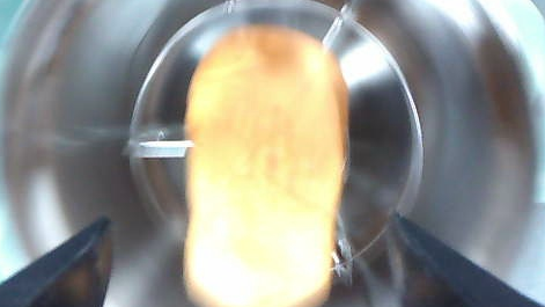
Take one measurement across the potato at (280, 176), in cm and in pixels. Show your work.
True size ≈ 4.7 cm
Opposite edges: (186, 175), (342, 177)
Size in the image = sqrt((342 - 186)^2 + (177 - 175)^2) = 156 px
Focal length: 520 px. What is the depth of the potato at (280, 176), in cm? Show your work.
Distance = focal length * true size / size in the image = 520 * 4.7 / 156 = 15.7 cm
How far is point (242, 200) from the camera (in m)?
0.15
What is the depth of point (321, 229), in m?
0.15
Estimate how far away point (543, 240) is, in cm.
27.0
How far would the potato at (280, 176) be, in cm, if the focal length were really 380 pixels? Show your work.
Distance = focal length * true size / size in the image = 380 * 4.7 / 156 = 11.4 cm
